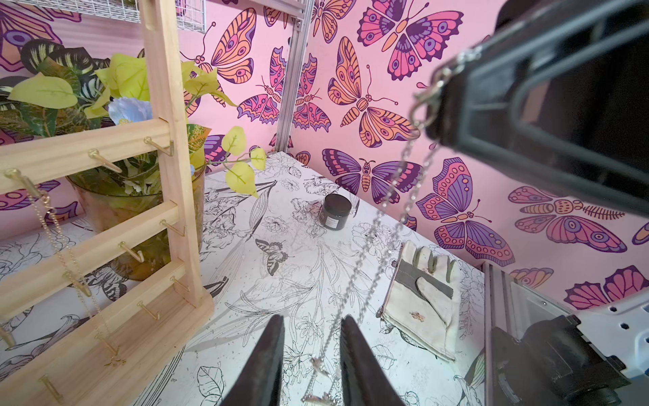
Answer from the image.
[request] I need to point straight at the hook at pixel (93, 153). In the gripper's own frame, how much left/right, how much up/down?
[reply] 16.0 centimetres left, 4.2 centimetres up
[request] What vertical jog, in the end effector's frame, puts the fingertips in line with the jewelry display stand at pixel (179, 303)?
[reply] 19.6 centimetres down
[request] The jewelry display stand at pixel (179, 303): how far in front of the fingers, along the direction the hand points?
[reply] 17.6 centimetres
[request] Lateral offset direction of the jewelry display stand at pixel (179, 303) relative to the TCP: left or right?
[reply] left
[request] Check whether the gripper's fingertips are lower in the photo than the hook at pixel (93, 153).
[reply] yes
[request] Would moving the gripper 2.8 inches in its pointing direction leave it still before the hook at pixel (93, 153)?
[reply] yes
